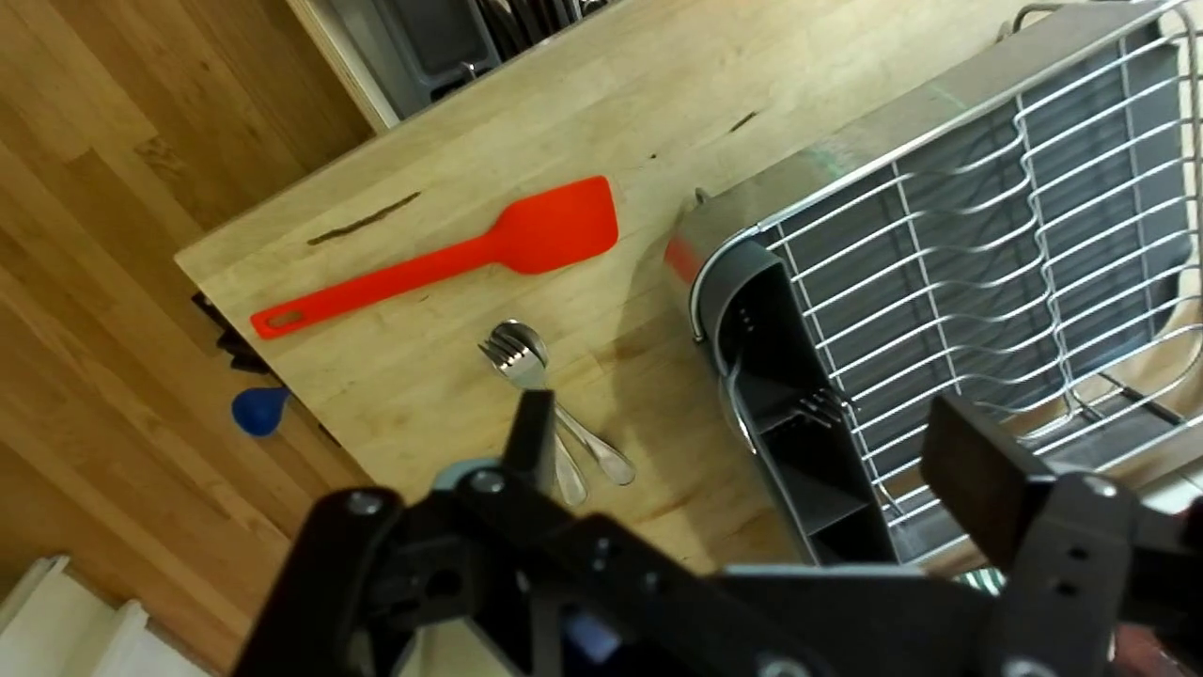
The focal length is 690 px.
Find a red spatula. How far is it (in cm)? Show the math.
Pixel: (553, 231)
Endpoints: (253, 326), (615, 209)
Size in pixels = sqrt((615 - 253)**2 + (326 - 209)**2) = 380 px
Physical size ~ 26.1 cm
Depth = focal length * physical size / size in pixels = 690 * 26.1 / 380 = 47.4 cm
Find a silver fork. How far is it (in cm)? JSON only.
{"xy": [511, 365], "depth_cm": 51.8}
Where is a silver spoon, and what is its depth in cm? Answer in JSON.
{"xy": [616, 466], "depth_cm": 58.3}
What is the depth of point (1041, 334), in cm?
50.8
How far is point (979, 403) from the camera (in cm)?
55.2
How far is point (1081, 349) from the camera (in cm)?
54.9
